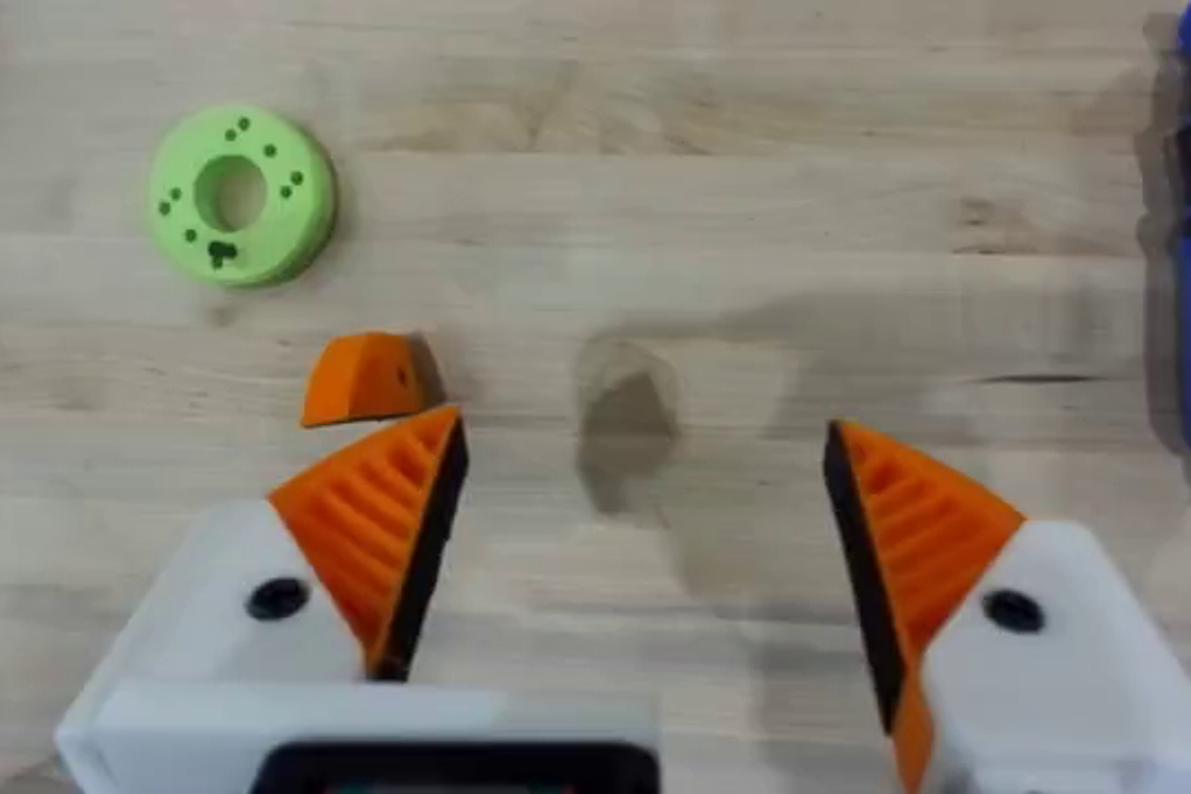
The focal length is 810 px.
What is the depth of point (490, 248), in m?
0.402
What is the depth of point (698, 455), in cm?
39.4
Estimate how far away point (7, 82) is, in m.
0.422
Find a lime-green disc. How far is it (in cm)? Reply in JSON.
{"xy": [232, 135], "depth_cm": 39.6}
